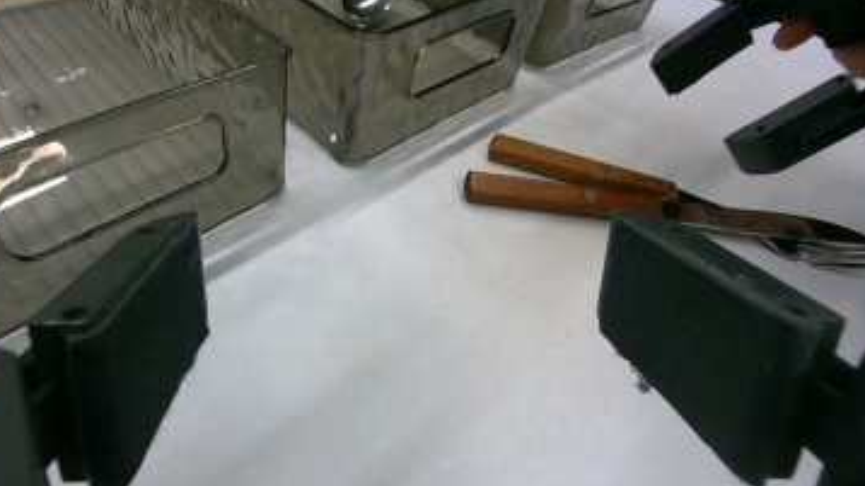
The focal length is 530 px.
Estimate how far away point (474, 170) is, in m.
0.286
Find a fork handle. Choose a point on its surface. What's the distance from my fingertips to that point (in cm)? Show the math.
Where the fingertips would meet: at (406, 238), depth ~ 11.4 cm
Fork handle: at (491, 189), depth ~ 26.1 cm
Ahead = object depth - fingertip depth = 26.1 - 11.4 = 14.7 cm
Right of the fingertips ~ 5.5 cm
Down from the fingertips ~ -1.4 cm
Straight-line distance = sqrt(ahead**2 + right**2 + down**2) = sqrt(14.7**2 + 5.5**2 + (-1.4)**2) = 15.8 cm
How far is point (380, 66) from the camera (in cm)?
23.7
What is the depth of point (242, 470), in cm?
16.8
